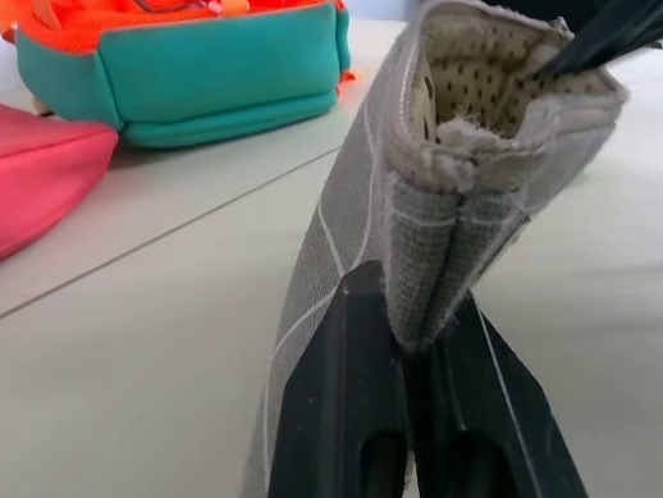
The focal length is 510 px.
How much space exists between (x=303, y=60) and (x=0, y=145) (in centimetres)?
22.4

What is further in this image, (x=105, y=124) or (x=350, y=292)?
(x=105, y=124)

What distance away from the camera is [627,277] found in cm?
22.1

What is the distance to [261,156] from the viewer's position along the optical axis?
0.359m

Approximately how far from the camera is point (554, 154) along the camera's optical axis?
0.060 meters

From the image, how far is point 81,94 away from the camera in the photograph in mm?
329

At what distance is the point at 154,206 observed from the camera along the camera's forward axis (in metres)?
0.302

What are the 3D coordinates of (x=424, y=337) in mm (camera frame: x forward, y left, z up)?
(65, -12, -11)

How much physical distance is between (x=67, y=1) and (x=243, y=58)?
0.396ft

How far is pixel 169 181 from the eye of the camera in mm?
332

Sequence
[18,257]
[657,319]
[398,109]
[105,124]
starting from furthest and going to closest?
[105,124] > [18,257] > [657,319] > [398,109]

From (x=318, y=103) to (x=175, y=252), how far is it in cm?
21.6

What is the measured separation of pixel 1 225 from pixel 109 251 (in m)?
0.051

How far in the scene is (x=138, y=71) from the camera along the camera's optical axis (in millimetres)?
333

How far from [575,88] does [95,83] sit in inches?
12.54

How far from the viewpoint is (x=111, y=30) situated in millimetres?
321

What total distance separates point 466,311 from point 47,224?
27.3 centimetres

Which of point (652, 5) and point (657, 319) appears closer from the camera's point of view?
point (652, 5)

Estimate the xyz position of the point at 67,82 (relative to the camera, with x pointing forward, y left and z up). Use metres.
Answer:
(0.329, 0.171, 0.108)

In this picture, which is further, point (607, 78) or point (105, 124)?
point (105, 124)

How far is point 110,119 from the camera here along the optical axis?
0.335m

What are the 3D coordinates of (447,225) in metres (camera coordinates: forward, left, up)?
(0.057, -0.013, 0.003)

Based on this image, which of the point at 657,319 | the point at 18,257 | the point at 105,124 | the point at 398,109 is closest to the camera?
the point at 398,109
